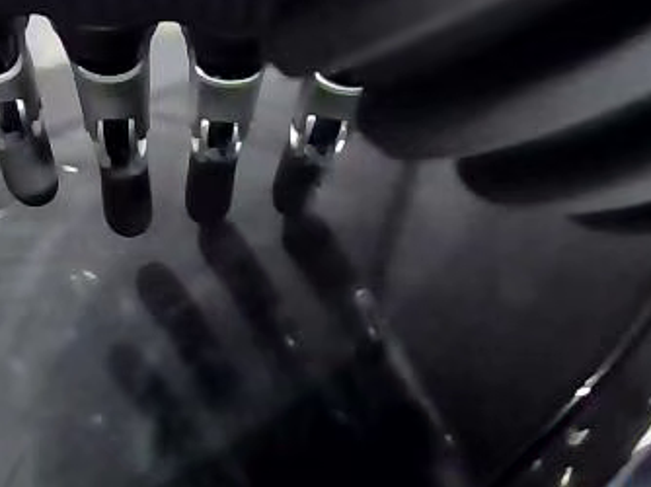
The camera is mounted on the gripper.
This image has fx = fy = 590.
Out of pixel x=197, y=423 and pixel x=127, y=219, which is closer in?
pixel x=197, y=423
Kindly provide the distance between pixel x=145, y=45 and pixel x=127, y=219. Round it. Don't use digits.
two inches
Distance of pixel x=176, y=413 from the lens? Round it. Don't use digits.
six inches
